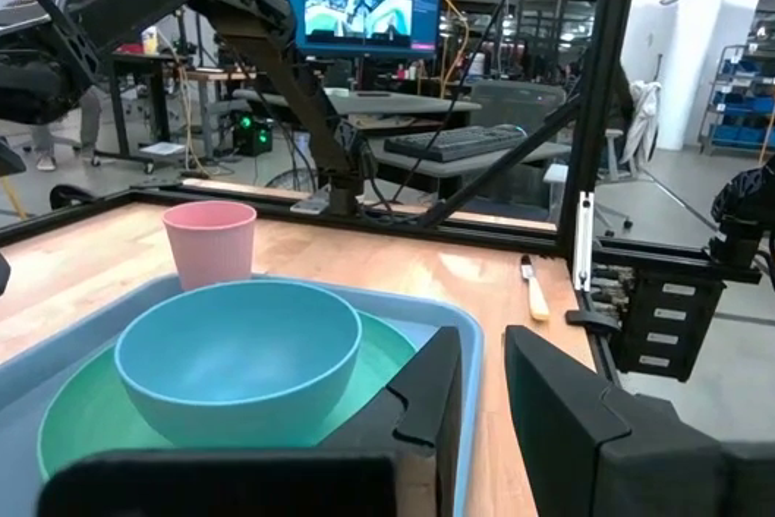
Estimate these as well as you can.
[INFO] move to the light-blue tray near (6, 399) in tool frame (cm; positive means left and down and forward): +32.8, +16.1, +19.3
[INFO] the pink cup left-right offset from the fingertips (cm; positive means left): +21.8
[INFO] the teal bowl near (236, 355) L/R of the jaws: left
[INFO] tool-frame planar gripper move to the teal plate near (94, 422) (cm; positive means left and down): +23.8, +15.5
[INFO] up-down alignment to the teal bowl, tool frame (cm; count down as positive): +13.7
